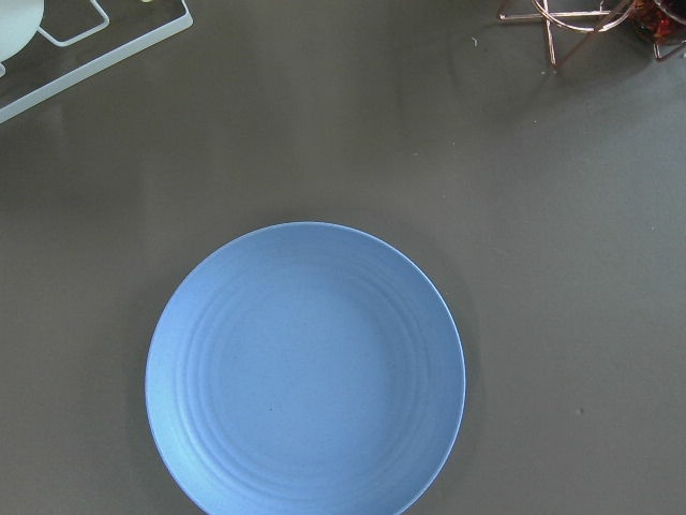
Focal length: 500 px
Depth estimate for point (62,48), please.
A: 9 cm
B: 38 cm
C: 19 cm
B: 38 cm
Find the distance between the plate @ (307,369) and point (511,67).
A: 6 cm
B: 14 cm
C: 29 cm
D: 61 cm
C: 29 cm
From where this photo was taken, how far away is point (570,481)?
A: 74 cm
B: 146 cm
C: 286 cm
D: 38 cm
D: 38 cm
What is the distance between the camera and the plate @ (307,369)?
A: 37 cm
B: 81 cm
A: 37 cm
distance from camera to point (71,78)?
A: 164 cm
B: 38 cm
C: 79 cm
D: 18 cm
B: 38 cm
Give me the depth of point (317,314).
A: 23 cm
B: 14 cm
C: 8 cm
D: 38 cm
D: 38 cm
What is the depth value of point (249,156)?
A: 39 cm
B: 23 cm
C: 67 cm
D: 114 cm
A: 39 cm
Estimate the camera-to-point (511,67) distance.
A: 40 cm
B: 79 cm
A: 40 cm
